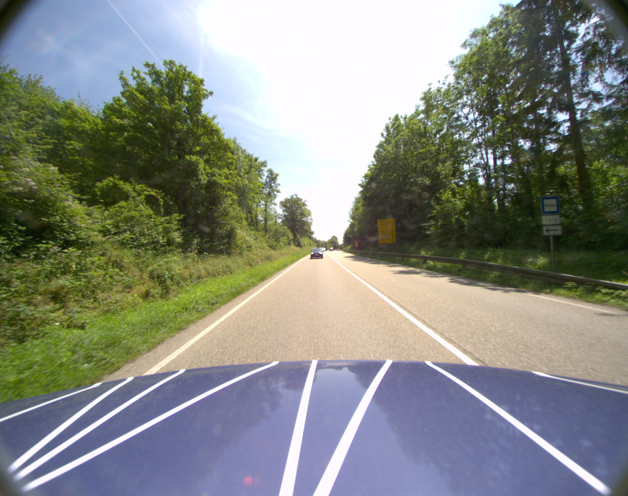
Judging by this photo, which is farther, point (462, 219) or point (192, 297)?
point (462, 219)

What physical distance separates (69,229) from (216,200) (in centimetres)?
1031

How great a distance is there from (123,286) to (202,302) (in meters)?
3.55

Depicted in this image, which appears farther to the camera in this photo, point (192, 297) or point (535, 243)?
point (535, 243)

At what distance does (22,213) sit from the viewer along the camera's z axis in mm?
5827

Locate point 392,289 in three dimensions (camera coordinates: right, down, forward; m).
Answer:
(2.99, 1.49, 8.50)

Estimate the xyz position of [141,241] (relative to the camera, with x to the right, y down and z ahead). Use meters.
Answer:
(-7.46, -0.37, 9.47)

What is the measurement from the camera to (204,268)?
1243cm

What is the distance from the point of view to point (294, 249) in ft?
173

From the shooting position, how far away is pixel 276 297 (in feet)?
24.9

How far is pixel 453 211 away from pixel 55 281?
858 inches

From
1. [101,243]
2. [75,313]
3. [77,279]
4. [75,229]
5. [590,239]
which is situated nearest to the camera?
[75,313]

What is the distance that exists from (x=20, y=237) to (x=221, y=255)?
11413mm

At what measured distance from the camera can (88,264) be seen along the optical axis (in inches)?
282

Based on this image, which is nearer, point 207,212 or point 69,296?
point 69,296

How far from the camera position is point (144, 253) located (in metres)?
9.36

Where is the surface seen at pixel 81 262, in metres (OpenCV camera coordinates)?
(-7.18, 0.38, 6.77)

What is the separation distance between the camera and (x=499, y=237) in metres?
14.6

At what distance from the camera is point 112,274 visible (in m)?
6.89

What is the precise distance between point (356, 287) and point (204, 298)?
552 centimetres

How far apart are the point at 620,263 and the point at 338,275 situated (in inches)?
419

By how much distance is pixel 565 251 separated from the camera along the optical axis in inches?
408

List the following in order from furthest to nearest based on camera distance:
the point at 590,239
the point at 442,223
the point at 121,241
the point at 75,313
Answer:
the point at 442,223
the point at 590,239
the point at 121,241
the point at 75,313
